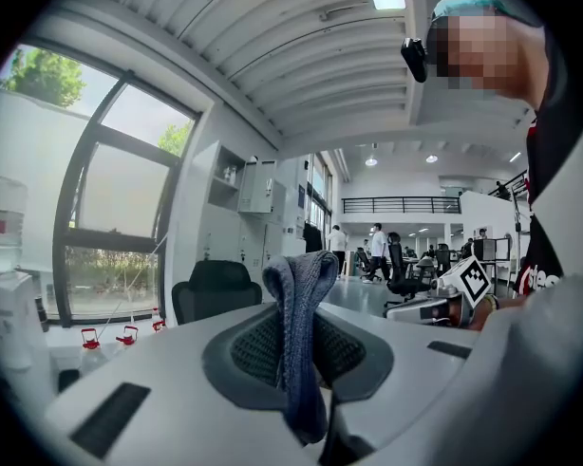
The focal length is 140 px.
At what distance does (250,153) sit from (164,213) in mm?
1235

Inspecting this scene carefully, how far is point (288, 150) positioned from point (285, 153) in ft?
0.24

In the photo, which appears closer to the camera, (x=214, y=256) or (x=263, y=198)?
(x=214, y=256)

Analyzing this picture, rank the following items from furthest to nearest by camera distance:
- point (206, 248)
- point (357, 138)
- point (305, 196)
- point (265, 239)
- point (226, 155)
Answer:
point (305, 196)
point (357, 138)
point (265, 239)
point (226, 155)
point (206, 248)

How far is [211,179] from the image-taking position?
2.709ft

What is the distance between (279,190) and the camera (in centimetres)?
150.6

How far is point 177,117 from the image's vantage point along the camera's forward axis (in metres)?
1.07

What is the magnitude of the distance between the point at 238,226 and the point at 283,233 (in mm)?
650

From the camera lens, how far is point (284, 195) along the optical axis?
159.2cm

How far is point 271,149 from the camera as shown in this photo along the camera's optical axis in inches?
81.53

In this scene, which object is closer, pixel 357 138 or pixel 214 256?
pixel 214 256

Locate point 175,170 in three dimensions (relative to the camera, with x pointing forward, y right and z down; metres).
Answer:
(1.148, -1.166, -0.627)

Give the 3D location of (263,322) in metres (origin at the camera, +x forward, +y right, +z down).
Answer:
(0.075, -0.016, 0.052)

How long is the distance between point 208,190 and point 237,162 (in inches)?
16.09

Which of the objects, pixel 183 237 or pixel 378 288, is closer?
pixel 183 237

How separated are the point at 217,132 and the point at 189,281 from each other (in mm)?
1486

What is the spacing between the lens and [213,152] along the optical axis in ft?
2.76

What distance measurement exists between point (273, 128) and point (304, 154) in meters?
0.63

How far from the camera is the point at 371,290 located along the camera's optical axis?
10.125 feet

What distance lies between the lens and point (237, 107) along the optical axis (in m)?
1.34

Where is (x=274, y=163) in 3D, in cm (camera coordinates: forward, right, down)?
(104.6, -12.9, -53.6)

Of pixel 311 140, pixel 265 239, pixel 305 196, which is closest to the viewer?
pixel 265 239

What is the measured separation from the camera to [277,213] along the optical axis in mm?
1486
